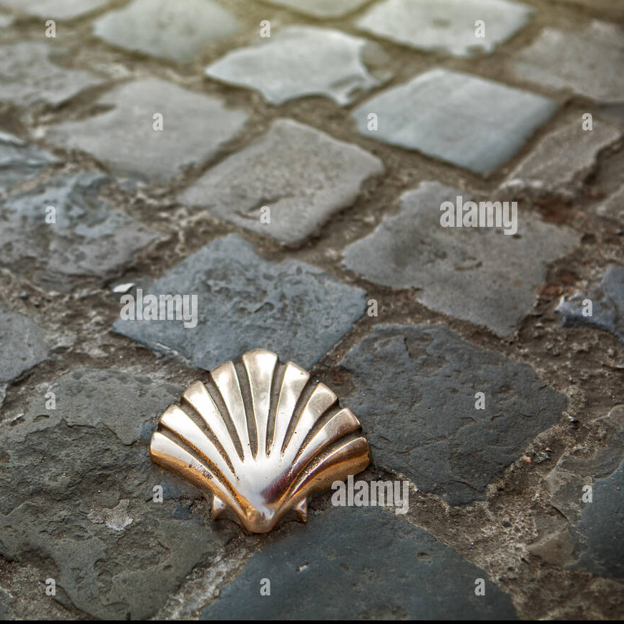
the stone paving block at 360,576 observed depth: 0.530 m
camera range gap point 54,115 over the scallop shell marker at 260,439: 0.272 m
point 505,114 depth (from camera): 0.817 m
